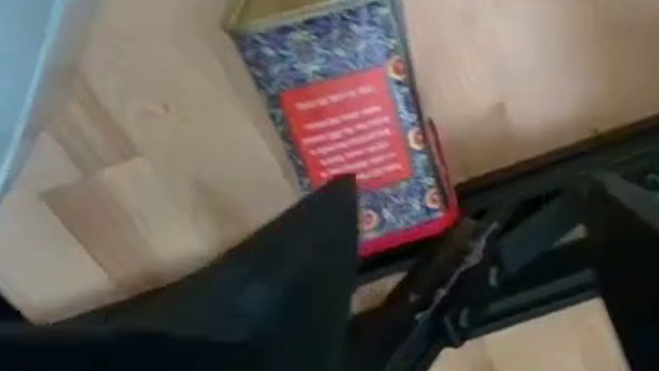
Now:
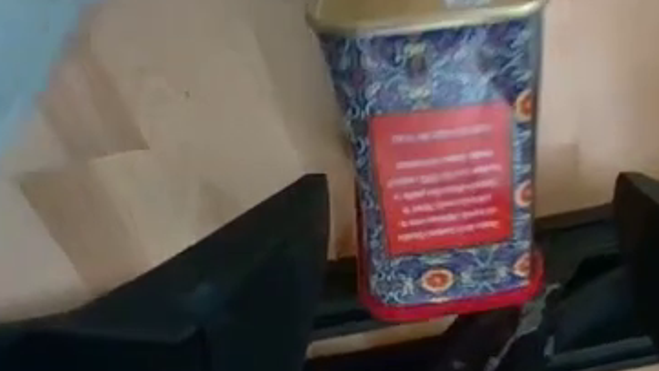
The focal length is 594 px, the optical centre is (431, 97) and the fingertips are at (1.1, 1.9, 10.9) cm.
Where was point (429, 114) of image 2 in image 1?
[323, 83]
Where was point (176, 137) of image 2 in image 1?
[162, 144]
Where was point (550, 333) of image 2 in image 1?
[492, 265]
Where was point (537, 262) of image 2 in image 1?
[448, 195]
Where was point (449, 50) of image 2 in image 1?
[326, 31]
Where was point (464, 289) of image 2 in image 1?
[388, 224]
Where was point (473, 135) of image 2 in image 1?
[361, 95]
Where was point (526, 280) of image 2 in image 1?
[440, 212]
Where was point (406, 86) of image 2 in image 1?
[300, 65]
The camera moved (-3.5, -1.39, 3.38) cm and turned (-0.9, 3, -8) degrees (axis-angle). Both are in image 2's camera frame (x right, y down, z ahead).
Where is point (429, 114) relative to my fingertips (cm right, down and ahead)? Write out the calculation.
In image 1: (323, 83)
Lens distortion: small
Corrected for the turn = (323, 83) rotated by (0.9, -3, 8) degrees = (294, 56)
Parallax in x = 294 - 429 = -135 px
Pixels from centre = 294 - 431 = -137 px
Depth = (focal length * move right - pixels from centre * move ahead) / parallax = (594 * (-3.5) - (-137) * 3.38) / (-135) = (-2079 - (-463.06)) / (-135) = -1615.94 / (-135) = 12.0 cm
Right of the camera = (x - centre x) * depth / focal length = (429 - 431) * 12.0 / 594 = 0.0 cm
Down from the camera = (y - centre y) * depth / focal length = (114 - 97) * 12.0 / 594 = 0.3 cm
From the fingertips = (right, down, depth) - fingertips = (0.0, 0.3, 12.0) - (1.1, 1.9, 10.9) = (-1.1, -1.6, 1.1) cm
Between the fingers? no
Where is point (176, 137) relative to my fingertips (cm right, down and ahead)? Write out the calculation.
In image 1: (162, 144)
Lens distortion: small
Corrected for the turn = (162, 144) rotated by (0.9, -3, 8) degrees = (120, 95)
Parallax in x = 120 - 176 = -56 px
Pixels from centre = 120 - 431 = -311 px
Depth = (focal length * move right - pixels from centre * move ahead) / parallax = (594 * (-3.5) - (-311) * 3.38) / (-56) = (-2079 - (-1051.18)) / (-56) = -1027.82 / (-56) = 18.4 cm
Right of the camera = (x - centre x) * depth / focal length = (176 - 431) * 18.4 / 594 = -7.9 cm
Down from the camera = (y - centre y) * depth / focal length = (137 - 97) * 18.4 / 594 = 1.2 cm
From the fingertips = (right, down, depth) - fingertips = (-7.9, 1.2, 18.4) - (1.1, 1.9, 10.9) = (-9.0, -0.7, 7.5) cm
Between the fingers? no
